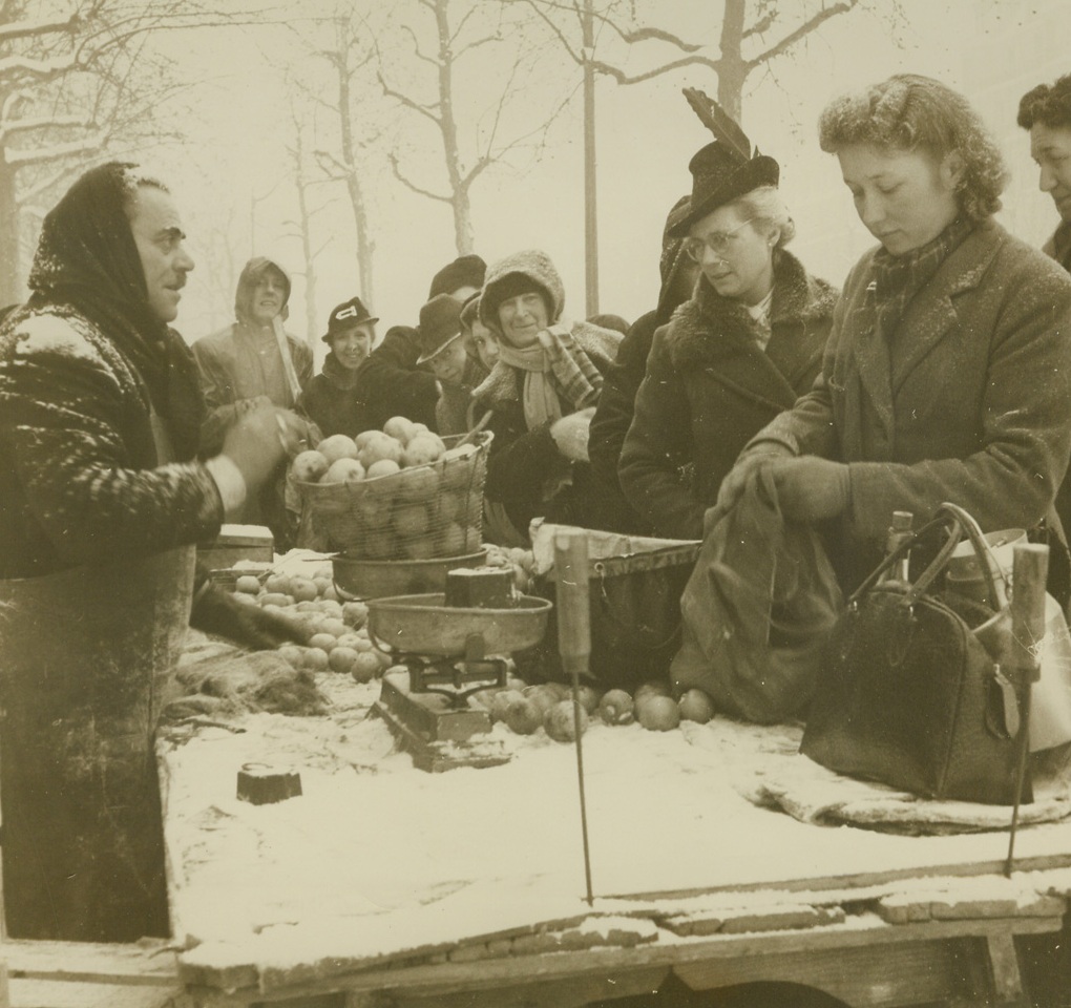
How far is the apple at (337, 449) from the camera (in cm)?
358.6
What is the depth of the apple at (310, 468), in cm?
354.1
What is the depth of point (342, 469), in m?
3.492
